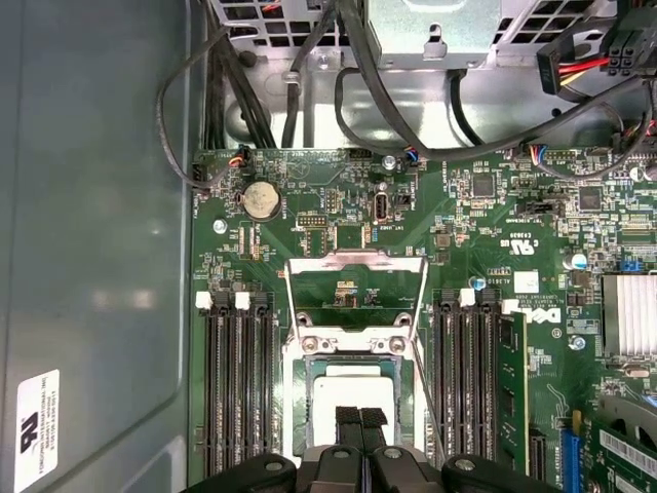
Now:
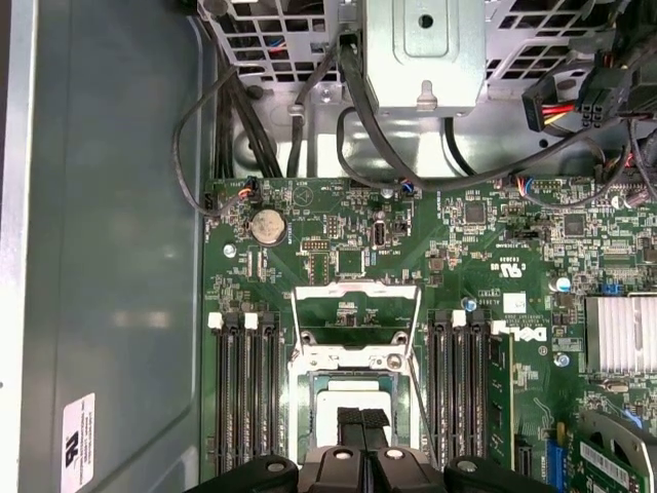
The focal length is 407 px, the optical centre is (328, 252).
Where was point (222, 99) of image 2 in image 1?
[212, 65]
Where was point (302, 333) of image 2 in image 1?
[297, 314]
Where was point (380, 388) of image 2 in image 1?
[382, 374]
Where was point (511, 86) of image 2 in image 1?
[522, 52]
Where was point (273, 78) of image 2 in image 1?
[267, 42]
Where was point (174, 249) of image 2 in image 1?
[160, 225]
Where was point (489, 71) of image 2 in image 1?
[498, 33]
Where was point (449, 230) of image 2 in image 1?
[455, 204]
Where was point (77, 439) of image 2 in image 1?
[36, 421]
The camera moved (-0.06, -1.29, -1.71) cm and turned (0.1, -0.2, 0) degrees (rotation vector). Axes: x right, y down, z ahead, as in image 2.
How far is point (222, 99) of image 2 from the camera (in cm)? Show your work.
Same point in image 1: (212, 65)
Lens distortion: small
Without the rotation = (212, 65) rotated by (-0.1, 0.2, 0) degrees = (214, 66)
Parallax in y = 66 − 99 = -33 px
Pixels from centre = 66 − 252 = -186 px
Depth = (focal length × move down − pixels from centre × move ahead) ÷ parallax = (407 × (-1.29) − (-186) × (-1.71)) ÷ (-33) = (-525.03 − 318.06) ÷ (-33) = -843.09 ÷ (-33) = 25.5 cm
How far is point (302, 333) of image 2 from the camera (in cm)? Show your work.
Same point in image 1: (297, 314)
Lens distortion: small
Without the rotation = (297, 314) rotated by (-0.1, 0.2, 0) degrees = (298, 315)
Parallax in y = 315 − 333 = -18 px
Pixels from centre = 315 − 252 = 63 px
Depth = (focal length × move down − pixels from centre × move ahead) ÷ parallax = (407 × (-1.29) − 63 × (-1.71)) ÷ (-18) = (-525.03 − (-107.73)) ÷ (-18) = -417.3 ÷ (-18) = 23.2 cm
